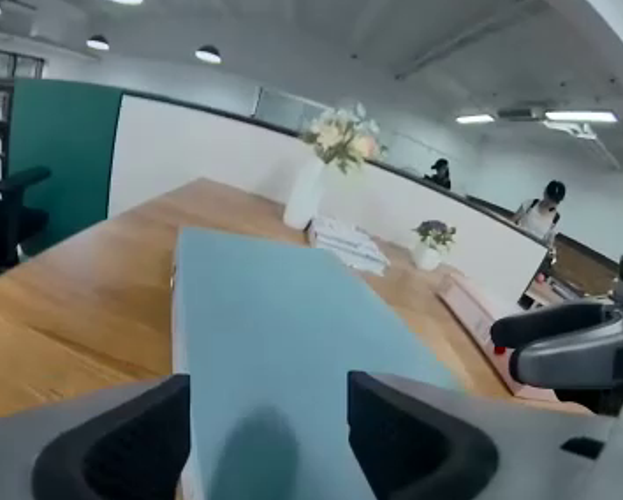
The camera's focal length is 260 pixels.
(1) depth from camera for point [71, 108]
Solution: Roughly 25.5 inches.
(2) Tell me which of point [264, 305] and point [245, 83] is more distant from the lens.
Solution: The farther one is point [245, 83].
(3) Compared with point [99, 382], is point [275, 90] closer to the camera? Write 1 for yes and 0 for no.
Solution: 0
